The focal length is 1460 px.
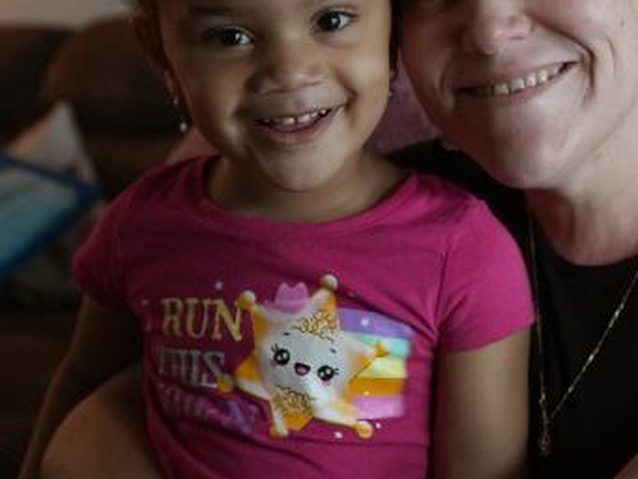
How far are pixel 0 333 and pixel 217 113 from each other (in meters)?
1.66

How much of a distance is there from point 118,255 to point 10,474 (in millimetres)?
318

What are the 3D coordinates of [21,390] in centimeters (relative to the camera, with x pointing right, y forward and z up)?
(-48, 245, -25)

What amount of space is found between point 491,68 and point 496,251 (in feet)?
0.51

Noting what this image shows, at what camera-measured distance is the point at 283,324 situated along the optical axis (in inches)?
46.5

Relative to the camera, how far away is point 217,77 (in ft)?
3.82

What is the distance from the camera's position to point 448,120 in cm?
120

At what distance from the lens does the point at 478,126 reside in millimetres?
1155

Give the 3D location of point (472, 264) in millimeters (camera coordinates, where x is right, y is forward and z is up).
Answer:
(124, 1173, -20)

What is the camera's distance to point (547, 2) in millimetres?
1116

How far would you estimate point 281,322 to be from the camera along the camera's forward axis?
46.6 inches

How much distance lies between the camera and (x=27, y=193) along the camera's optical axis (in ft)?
10.2

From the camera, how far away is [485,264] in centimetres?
118

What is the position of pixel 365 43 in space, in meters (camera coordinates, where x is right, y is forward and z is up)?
(0.04, 1.17, 0.15)

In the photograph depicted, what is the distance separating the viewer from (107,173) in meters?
3.31

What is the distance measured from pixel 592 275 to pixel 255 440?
30 centimetres

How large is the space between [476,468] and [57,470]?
385 millimetres

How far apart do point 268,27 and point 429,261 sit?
22 centimetres
